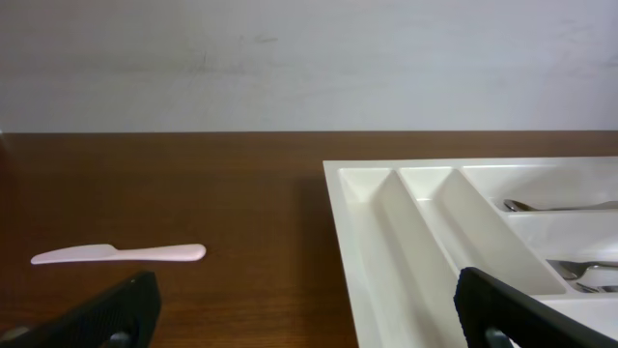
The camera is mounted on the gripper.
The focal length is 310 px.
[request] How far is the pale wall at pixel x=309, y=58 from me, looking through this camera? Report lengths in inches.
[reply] 21.6 inches.
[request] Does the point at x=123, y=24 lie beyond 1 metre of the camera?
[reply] no
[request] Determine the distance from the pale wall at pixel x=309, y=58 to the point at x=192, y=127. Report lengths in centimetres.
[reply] 25.4 centimetres or so.
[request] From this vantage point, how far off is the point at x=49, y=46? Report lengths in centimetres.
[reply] It's 51.4 centimetres away.
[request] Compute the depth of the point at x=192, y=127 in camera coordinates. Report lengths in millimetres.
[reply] Estimated at 596 millimetres.
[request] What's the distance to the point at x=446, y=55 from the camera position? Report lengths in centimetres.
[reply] I'd say 55.8 centimetres.
